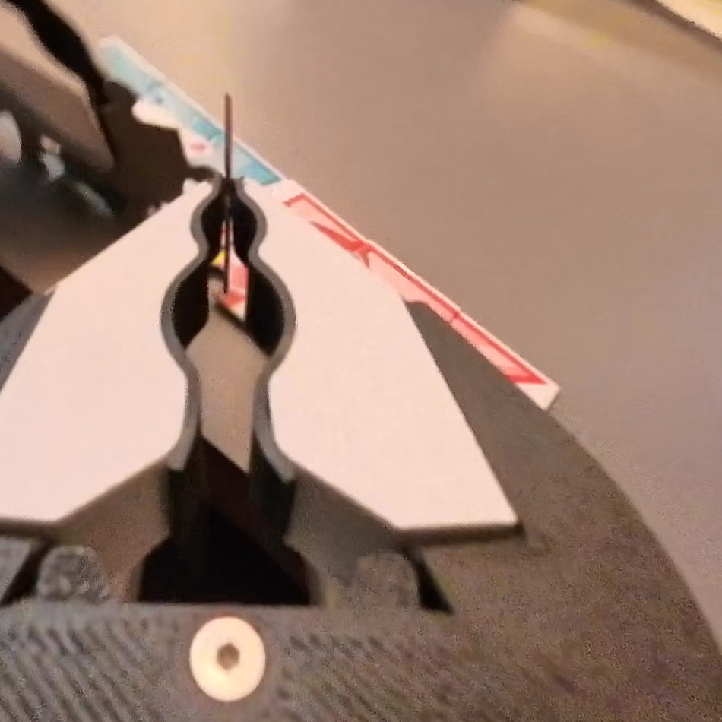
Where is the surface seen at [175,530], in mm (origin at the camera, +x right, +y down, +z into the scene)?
(-24, 20, 79)

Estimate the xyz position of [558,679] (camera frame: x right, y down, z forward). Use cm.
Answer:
(1.4, 2.4, 6.0)

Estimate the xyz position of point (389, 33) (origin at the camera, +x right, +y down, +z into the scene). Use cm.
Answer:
(1.5, -19.4, 33.8)

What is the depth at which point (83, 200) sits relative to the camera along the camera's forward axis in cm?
19.4

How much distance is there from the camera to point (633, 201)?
30.4 centimetres

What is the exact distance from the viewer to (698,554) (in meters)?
0.201

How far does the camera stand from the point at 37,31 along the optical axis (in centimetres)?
15.7

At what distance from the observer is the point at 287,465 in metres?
0.074

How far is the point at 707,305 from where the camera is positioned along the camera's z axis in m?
0.272

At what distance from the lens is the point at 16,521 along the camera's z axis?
62 millimetres

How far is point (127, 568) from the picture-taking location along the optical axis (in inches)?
2.98

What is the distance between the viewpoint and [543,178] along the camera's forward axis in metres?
0.293
